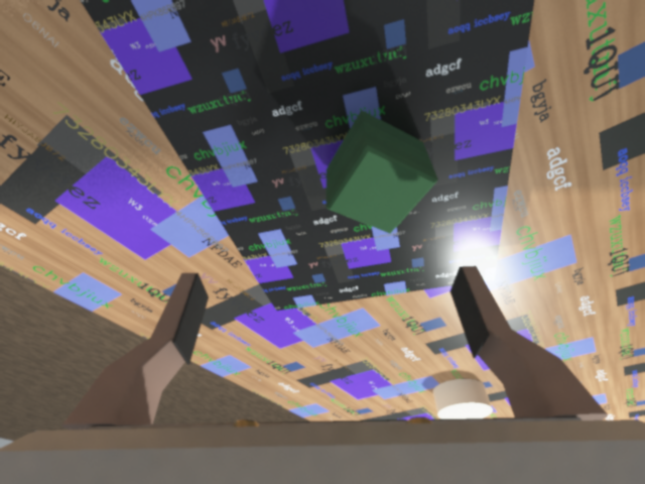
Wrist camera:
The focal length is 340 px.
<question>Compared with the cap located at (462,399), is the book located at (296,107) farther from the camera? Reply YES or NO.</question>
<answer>NO</answer>
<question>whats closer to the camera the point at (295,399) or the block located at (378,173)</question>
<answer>the block located at (378,173)</answer>
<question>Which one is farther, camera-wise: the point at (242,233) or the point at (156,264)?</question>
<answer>the point at (156,264)</answer>
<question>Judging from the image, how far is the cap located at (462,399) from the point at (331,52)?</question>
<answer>about 36.4cm</answer>
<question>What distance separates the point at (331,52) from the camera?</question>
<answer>about 11.7cm</answer>
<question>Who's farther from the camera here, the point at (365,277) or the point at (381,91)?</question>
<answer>the point at (365,277)</answer>
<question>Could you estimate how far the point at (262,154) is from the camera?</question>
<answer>about 14.5cm</answer>
